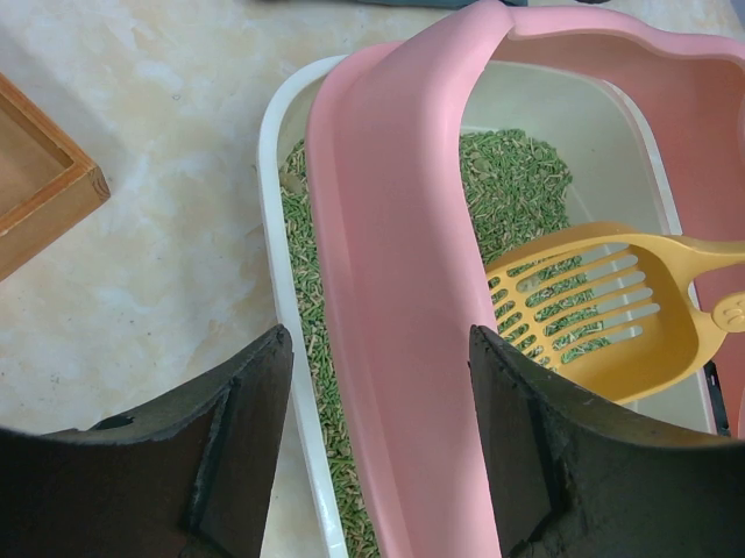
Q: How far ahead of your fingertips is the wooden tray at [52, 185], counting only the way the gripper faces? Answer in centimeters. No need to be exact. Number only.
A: 8
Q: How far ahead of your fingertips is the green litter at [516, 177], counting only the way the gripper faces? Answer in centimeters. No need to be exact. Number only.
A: 21
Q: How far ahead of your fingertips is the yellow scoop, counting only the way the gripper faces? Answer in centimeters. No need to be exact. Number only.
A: 5
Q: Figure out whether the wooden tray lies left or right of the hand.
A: left
